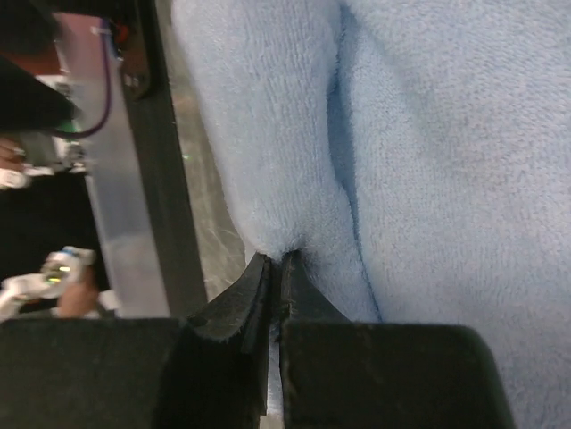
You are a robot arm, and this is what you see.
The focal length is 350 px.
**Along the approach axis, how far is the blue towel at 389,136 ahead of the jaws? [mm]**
19 millimetres

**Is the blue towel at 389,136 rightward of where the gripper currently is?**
Yes

